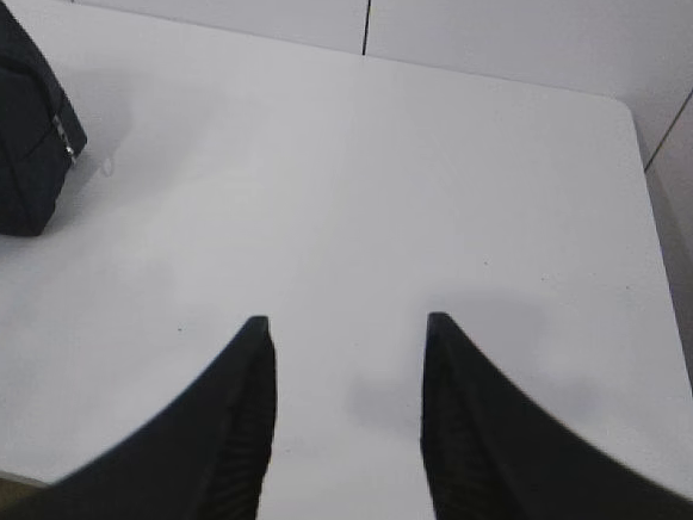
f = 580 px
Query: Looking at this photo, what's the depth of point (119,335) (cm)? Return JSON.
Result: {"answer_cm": 47.1}
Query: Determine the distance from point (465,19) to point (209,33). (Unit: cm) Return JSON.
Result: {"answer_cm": 31.1}
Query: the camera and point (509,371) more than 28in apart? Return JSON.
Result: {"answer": false}
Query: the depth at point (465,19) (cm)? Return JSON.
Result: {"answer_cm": 66.0}
